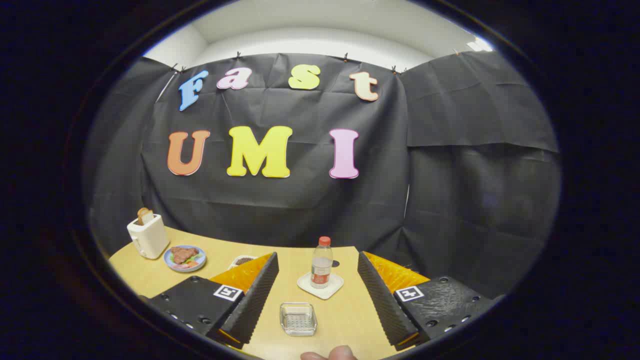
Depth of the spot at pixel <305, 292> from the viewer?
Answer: 15 in
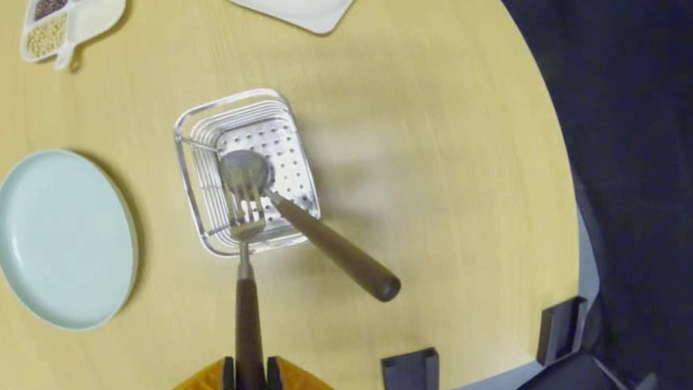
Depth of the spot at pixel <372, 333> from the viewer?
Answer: 11 in
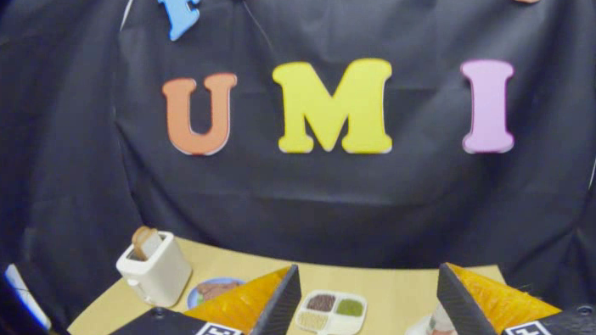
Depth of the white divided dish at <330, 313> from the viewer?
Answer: 22 in
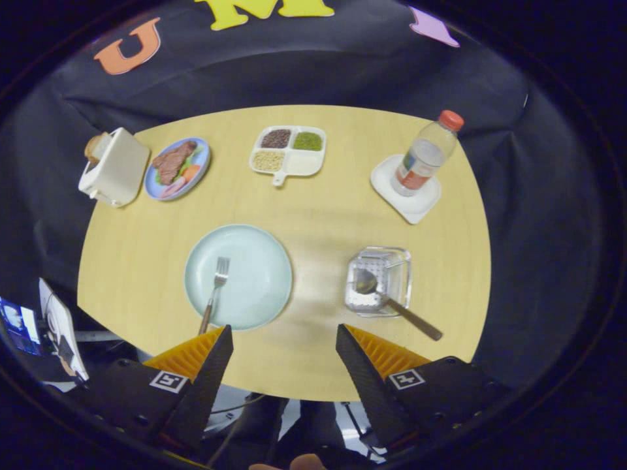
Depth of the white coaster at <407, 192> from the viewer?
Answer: 15 in
